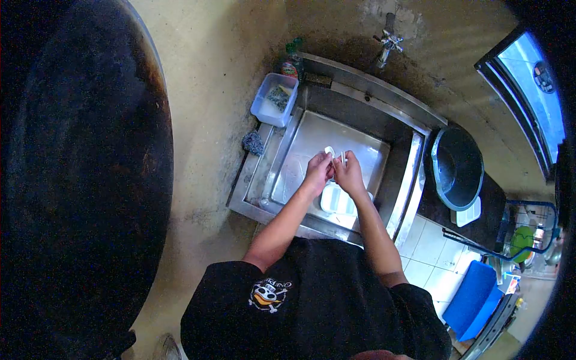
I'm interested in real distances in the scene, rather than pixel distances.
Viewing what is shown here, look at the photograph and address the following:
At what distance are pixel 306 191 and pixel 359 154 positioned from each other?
503 mm

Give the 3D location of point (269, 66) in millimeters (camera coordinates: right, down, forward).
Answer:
(-59, -403, 526)

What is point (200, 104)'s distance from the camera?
12.83 inches

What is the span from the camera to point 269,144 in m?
0.646

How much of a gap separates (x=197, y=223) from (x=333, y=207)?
0.590m

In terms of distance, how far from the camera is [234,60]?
343 millimetres

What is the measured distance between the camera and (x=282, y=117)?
589 millimetres

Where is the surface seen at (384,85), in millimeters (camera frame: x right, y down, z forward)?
(359, -370, 534)

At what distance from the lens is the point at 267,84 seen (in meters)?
0.560

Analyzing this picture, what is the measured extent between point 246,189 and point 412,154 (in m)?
0.663

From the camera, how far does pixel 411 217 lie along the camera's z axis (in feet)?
1.916

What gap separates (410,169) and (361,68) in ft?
1.394

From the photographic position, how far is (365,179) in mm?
834

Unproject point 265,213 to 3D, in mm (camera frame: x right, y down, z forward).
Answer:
(-74, 92, 616)

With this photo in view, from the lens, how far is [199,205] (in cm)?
48.2

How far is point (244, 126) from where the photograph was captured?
569 mm

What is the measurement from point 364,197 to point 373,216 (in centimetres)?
5.2

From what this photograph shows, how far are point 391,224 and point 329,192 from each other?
31.4 centimetres
